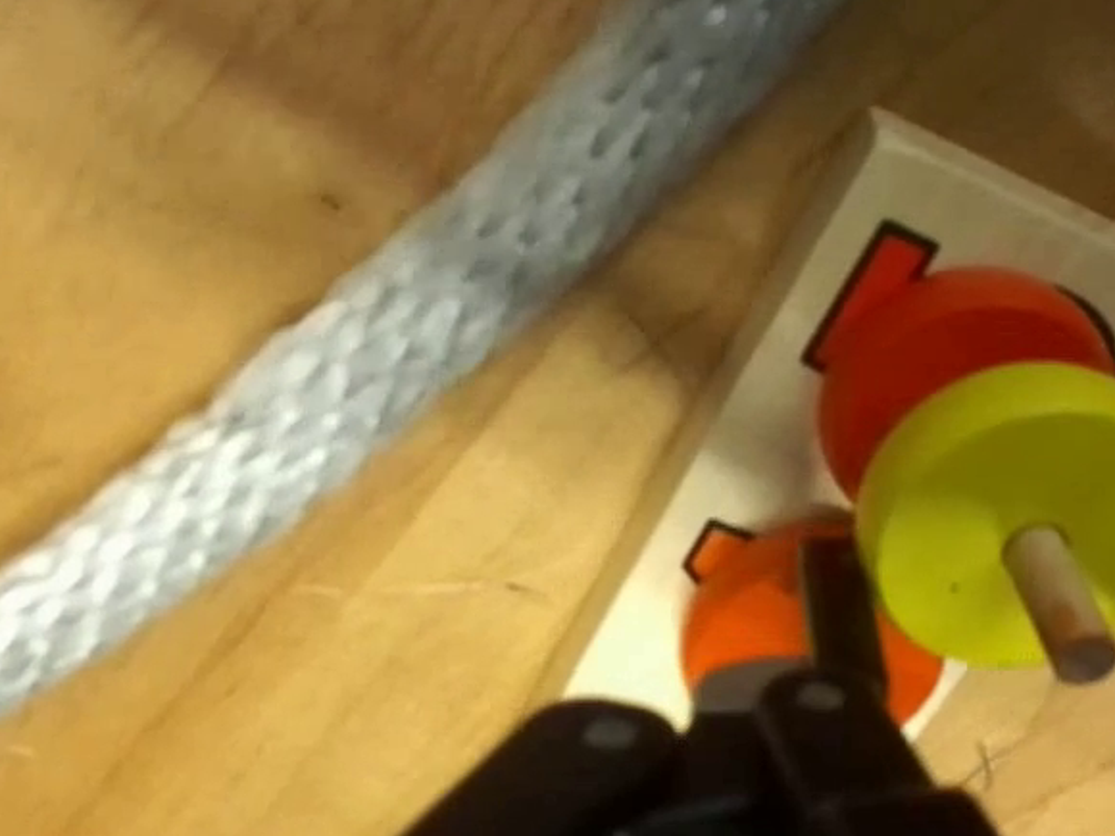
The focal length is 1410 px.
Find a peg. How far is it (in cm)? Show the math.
Pixel: (1058, 606)
Edge pixels: (1026, 530), (1097, 681)
Size in the image = √((1097 - 1026)² + (681 - 530)²) = 167 px
Actual size ≈ 1.8 cm
Depth = focal length · actual size / size in the image = 1410 · 1.8 / 167 = 15.2 cm
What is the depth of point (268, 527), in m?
0.182
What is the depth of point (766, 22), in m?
0.152
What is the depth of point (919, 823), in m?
0.100
